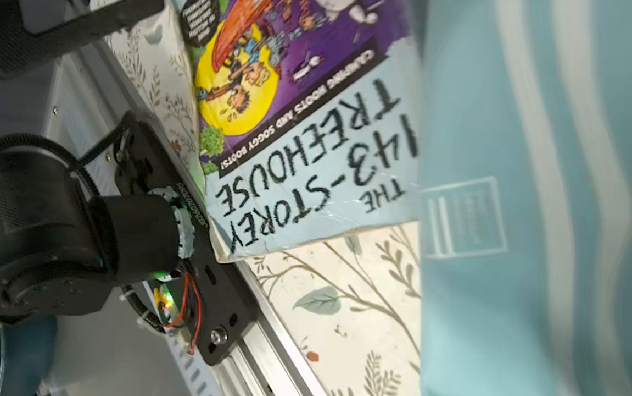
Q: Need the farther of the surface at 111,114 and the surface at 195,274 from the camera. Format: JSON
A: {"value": "surface at 111,114"}
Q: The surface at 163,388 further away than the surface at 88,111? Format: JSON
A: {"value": false}
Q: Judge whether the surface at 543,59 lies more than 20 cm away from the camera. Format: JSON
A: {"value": false}
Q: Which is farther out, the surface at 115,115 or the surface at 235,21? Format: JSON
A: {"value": "surface at 115,115"}
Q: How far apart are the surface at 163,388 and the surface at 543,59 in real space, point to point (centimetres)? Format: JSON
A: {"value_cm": 35.0}
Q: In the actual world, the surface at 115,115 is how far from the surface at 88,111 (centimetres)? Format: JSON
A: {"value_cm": 6.3}
